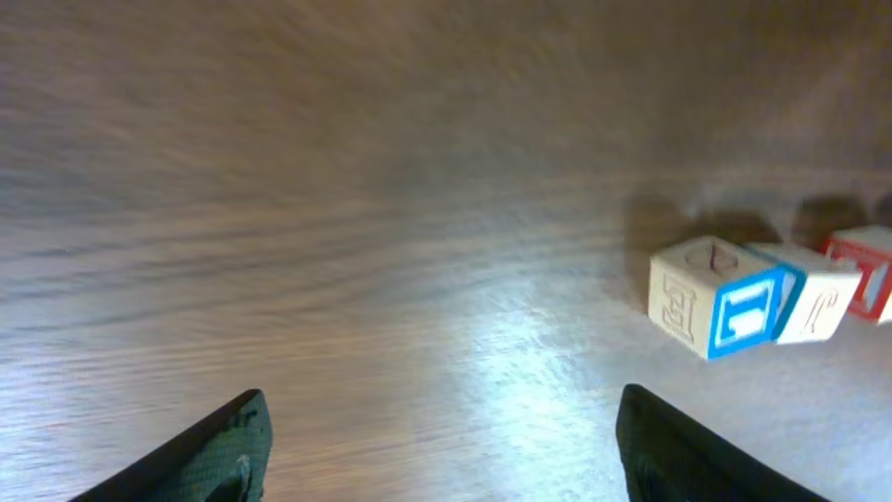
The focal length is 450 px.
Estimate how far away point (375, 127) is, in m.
0.126
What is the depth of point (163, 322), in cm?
12.8
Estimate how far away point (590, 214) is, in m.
0.159
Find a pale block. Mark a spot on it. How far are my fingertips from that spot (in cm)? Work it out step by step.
Where the fingertips would meet: pixel (442, 412), depth: about 9.5 cm
Pale block: pixel (714, 304), depth: about 15.0 cm
Forward = object depth - fingertip depth = 15.0 - 9.5 = 5.5 cm
Right of the fingertips: about 9.0 cm
Down from the fingertips: about -1.6 cm
Distance = sqrt(forward^2 + right^2 + down^2) = sqrt(5.5^2 + 9.0^2 + (-1.6)^2) = 10.7 cm
